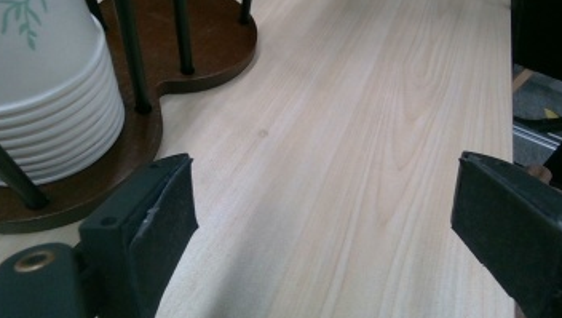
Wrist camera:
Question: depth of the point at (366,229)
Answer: approximately 17.5 cm

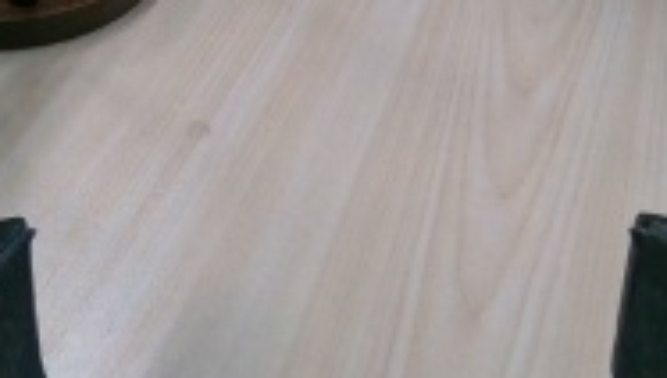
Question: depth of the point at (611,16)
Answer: approximately 27.4 cm

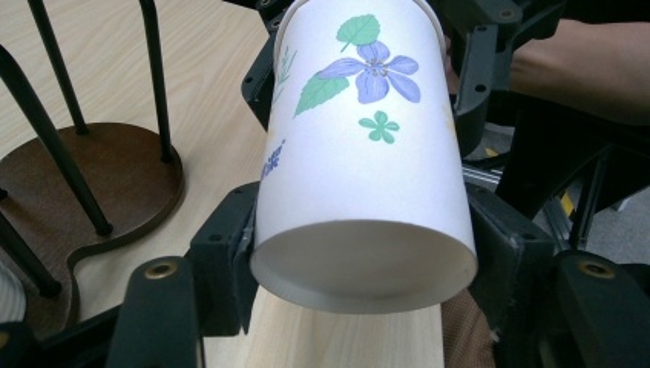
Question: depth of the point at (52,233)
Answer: approximately 18.1 cm

